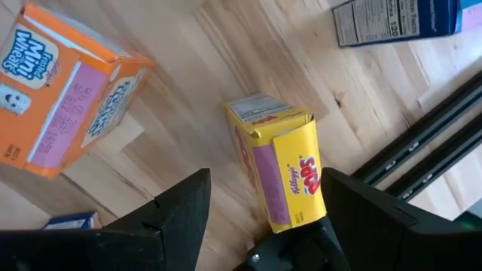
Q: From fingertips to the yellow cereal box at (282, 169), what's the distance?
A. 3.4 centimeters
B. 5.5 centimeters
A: A
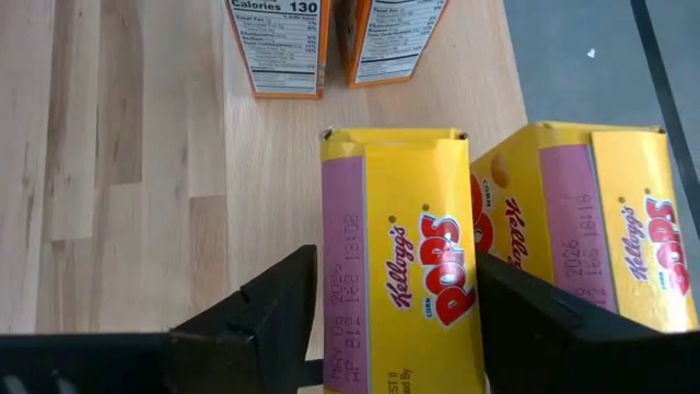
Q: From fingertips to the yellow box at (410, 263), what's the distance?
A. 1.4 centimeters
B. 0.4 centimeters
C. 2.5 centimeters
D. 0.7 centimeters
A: C
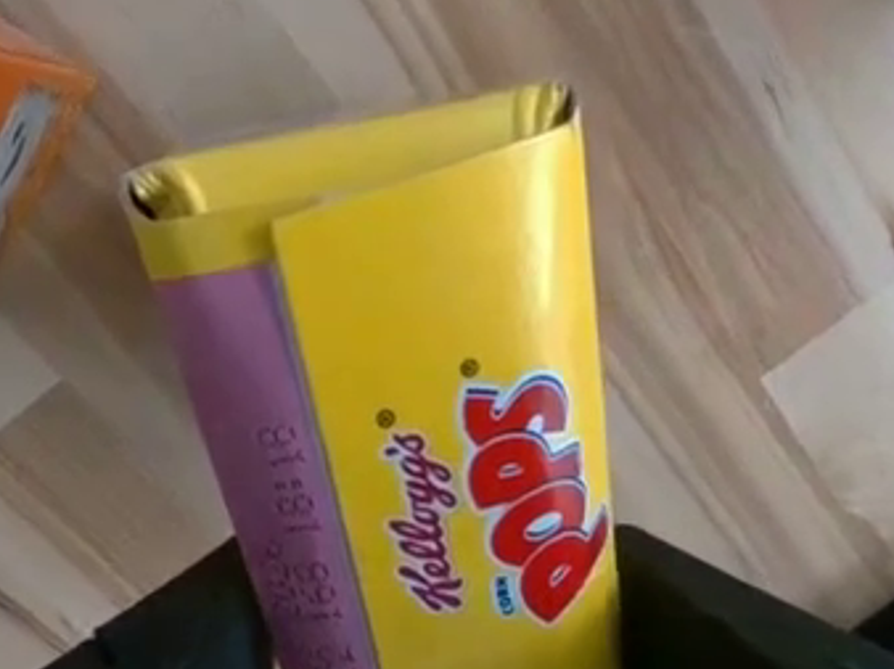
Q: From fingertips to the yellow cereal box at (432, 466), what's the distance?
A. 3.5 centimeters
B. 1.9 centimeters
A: A
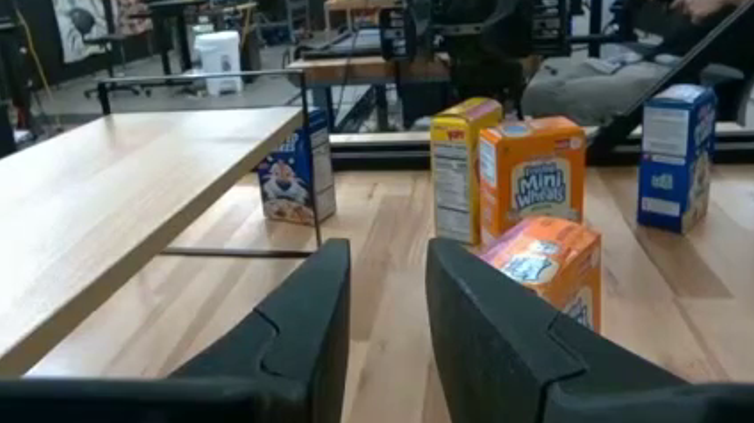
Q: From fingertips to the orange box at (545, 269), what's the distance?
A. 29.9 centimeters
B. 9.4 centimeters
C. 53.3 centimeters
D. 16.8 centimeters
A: D
